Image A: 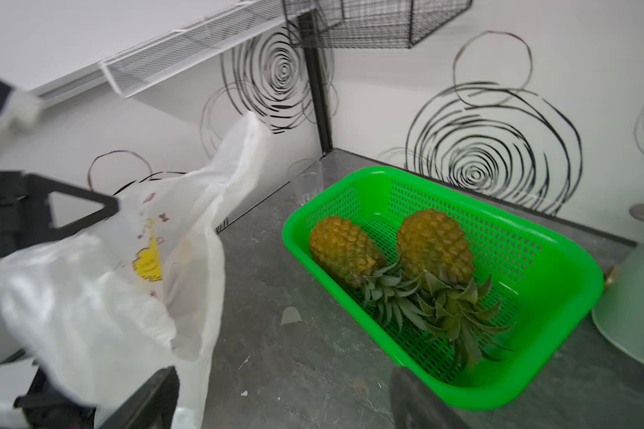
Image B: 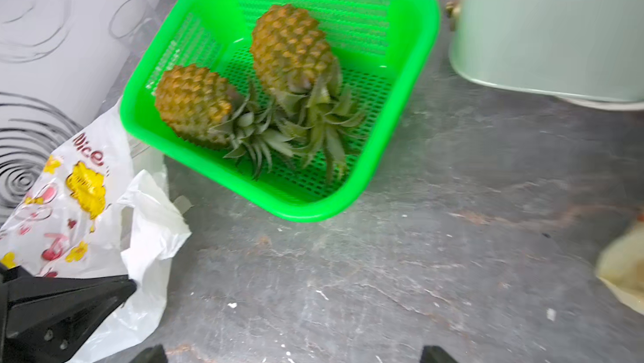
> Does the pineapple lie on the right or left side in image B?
Left
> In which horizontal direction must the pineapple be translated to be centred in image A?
Left
